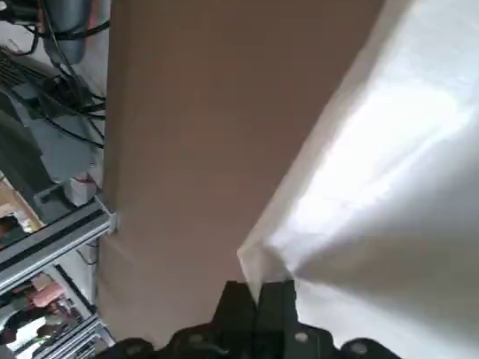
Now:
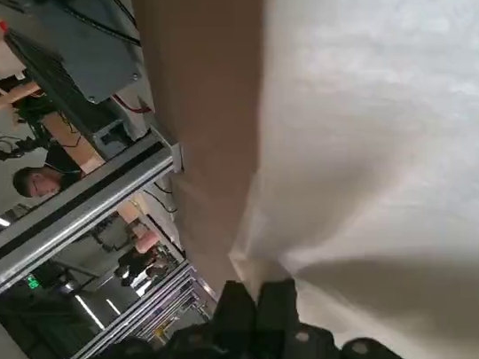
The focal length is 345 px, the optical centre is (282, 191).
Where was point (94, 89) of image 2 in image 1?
[60, 174]
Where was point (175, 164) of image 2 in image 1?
[110, 227]
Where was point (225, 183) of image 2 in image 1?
[152, 247]
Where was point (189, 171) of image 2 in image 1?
[121, 232]
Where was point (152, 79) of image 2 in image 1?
[105, 169]
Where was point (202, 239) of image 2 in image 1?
[121, 291]
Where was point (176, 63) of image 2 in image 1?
[129, 168]
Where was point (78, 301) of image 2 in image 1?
out of view
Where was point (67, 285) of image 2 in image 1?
out of view
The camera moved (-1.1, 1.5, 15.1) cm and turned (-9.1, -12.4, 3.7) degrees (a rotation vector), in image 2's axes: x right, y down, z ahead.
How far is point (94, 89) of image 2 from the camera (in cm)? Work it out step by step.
In image 1: (60, 174)
Lens distortion: small
With the camera's turn undone = (60, 174) rotated by (9.1, 12.4, -3.7) degrees = (149, 134)
Parallax in x = 149 − 94 = 55 px
Pixels from centre = 149 − 282 = -133 px
Depth = (focal length × move right − pixels from centre × move ahead) ÷ parallax = (345 × (-1.1) − (-133) × 15.1) ÷ 55 = (-379.5 − (-2008.3)) ÷ 55 = 1628.8 ÷ 55 = 29.6 cm
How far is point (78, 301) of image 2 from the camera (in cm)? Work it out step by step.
In image 1: out of view, so can't triangulate
Depth by eye ≈ 430.1 cm
